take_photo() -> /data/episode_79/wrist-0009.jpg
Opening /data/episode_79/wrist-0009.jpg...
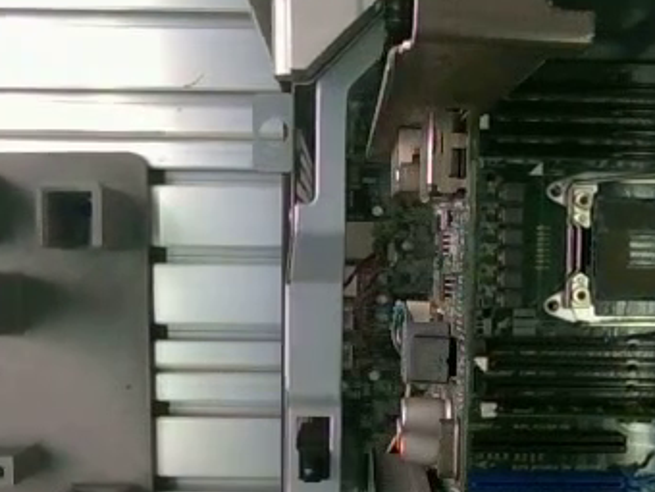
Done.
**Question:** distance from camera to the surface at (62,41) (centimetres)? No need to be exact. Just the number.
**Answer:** 40

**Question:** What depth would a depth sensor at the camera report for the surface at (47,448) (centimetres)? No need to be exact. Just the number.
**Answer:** 39

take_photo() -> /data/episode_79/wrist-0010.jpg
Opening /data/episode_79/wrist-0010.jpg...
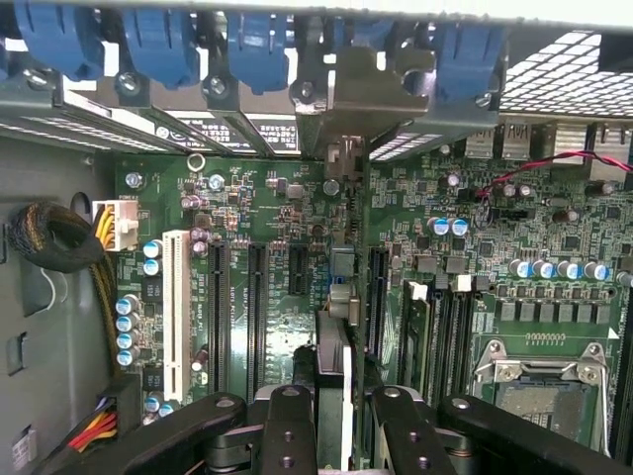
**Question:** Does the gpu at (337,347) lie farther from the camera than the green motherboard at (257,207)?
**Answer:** No

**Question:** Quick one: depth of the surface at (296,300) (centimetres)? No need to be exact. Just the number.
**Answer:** 21

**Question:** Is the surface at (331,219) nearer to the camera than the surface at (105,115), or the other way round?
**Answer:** surface at (105,115)

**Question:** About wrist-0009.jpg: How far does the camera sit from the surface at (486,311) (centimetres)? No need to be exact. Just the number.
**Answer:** 37

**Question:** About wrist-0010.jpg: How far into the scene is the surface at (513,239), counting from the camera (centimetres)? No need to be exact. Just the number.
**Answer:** 20

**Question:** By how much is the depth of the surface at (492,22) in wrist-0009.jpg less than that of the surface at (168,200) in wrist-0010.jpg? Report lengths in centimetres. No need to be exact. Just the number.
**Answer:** 10

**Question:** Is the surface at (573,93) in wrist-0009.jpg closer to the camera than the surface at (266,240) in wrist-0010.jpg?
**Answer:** No

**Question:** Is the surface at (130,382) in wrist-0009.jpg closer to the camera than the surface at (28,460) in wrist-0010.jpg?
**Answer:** No

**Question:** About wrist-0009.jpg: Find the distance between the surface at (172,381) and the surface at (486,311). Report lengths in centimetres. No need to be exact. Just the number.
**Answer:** 17

